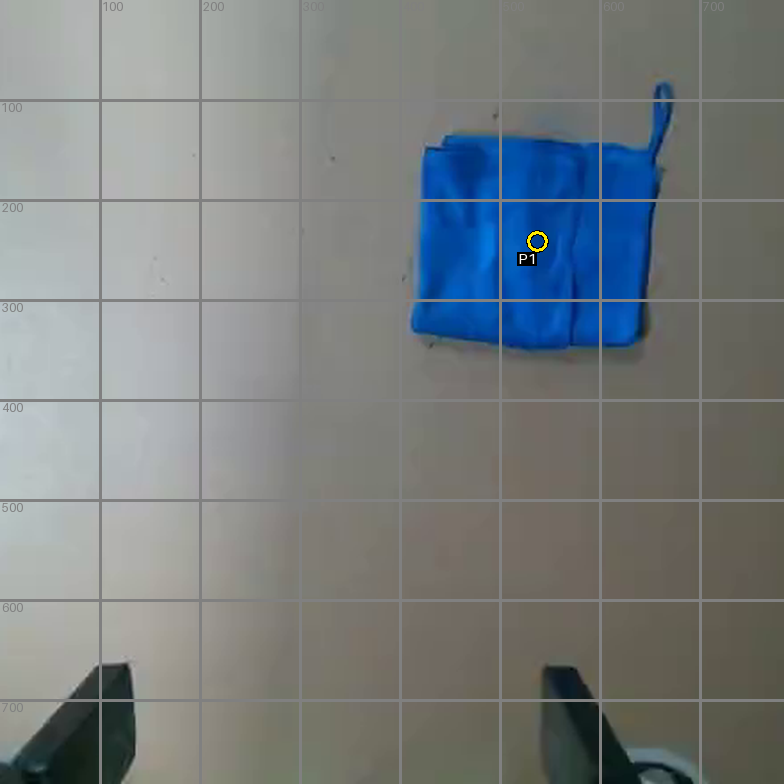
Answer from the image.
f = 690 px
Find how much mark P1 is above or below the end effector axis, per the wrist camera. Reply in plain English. In end-effector coordinates, the vertical delta from the gripper's pointing axis to mark P1 is 15.2 cm up.
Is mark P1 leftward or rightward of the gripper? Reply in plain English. Horizontally, mark P1 is offset from the gripper to the right.
